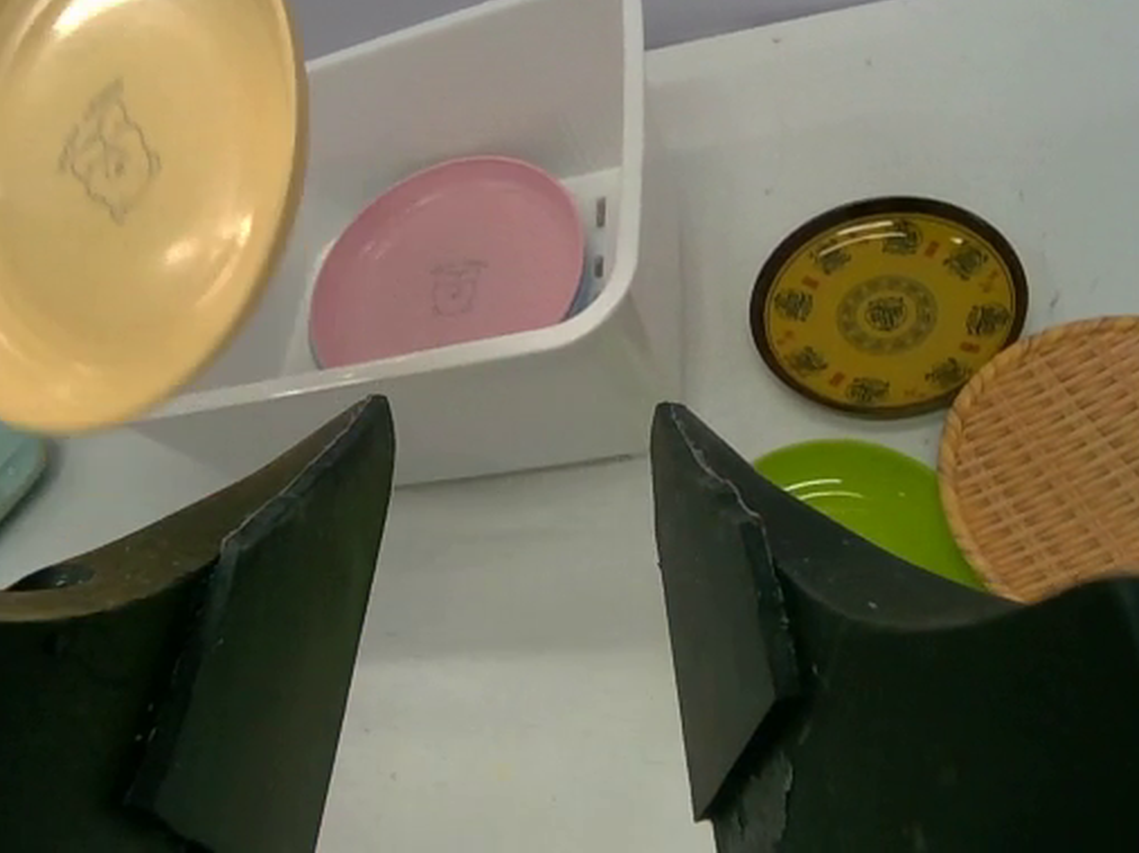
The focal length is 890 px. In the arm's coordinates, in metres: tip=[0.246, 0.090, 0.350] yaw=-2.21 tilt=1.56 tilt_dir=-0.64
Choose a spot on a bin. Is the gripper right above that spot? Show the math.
Bin: at (514, 383)
Spot straight below the gripper: (837, 795)
Gap right in the image ≈ -0.101 m
Gap up in the image ≈ 0.162 m
Image right, in the arm's axes = (cos(yaw), sin(yaw)) = (cos(-2.21), sin(-2.21)) = (-0.597, -0.803)
Image up, in the arm's axes = (-sin(yaw), cos(yaw)) = (0.803, -0.597)
Move = gap right * image right + gap up * image up = -0.101 * (-0.597, -0.803) + 0.162 * (0.803, -0.597) = (0.190, -0.016) m
Goal = tip + move = (0.246, 0.090) + (0.190, -0.016) = (0.436, 0.074) m
Distance to move = sqrt(0.190^2 + (-0.016)^2) = 0.191 m
Lined up (within 0.02 m)? 0.191 >= 0.02, so no
